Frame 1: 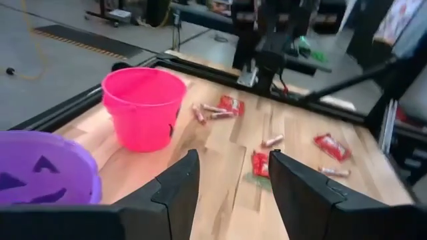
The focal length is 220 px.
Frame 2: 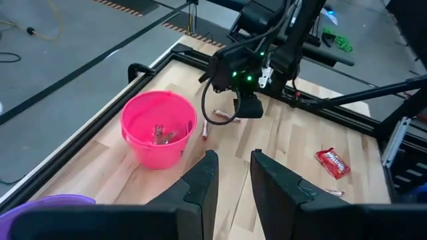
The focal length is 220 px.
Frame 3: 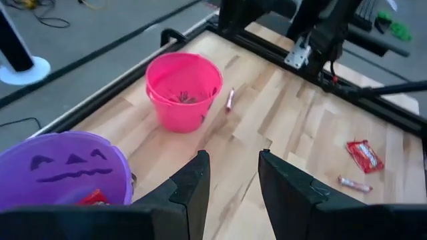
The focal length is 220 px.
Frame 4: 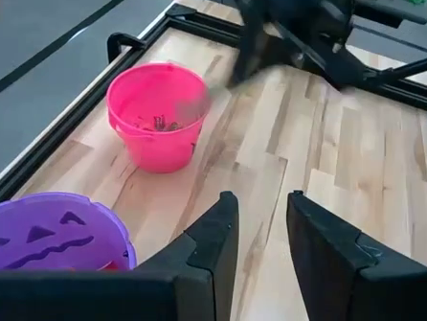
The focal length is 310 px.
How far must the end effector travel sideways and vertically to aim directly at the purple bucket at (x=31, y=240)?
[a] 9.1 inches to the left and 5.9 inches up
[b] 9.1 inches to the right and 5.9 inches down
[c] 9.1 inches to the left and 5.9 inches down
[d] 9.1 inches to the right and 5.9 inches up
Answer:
c
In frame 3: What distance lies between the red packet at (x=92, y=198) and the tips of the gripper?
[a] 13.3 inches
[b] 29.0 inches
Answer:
a
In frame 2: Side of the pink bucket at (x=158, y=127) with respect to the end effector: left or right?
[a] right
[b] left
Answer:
b
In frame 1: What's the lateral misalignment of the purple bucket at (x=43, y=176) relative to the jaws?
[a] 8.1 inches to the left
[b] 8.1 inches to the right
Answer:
a
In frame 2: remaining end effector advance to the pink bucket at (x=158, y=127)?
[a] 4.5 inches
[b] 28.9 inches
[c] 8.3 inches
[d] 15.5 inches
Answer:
d
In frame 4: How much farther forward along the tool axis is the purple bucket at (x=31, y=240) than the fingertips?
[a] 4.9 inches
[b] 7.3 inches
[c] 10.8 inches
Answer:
b
